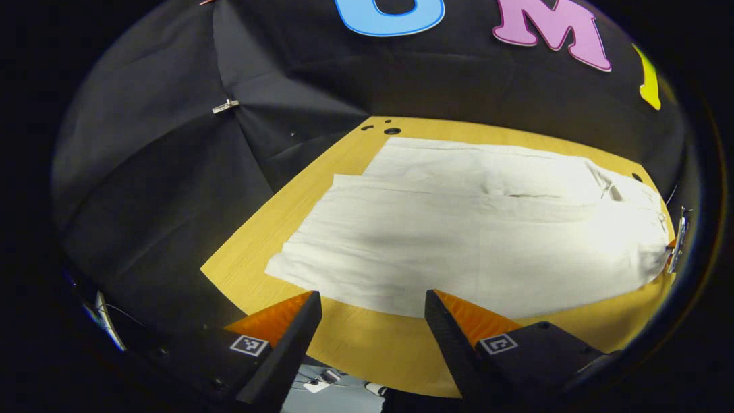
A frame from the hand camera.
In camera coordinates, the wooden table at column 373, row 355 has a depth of 19 cm.
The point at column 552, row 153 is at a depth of 41 cm.
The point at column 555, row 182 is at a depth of 33 cm.
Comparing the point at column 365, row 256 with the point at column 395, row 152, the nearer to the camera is the point at column 365, row 256.
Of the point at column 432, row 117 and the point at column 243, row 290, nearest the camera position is the point at column 243, row 290.
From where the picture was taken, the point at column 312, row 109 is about 72 cm away.
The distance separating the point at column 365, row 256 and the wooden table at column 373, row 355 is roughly 16 cm.
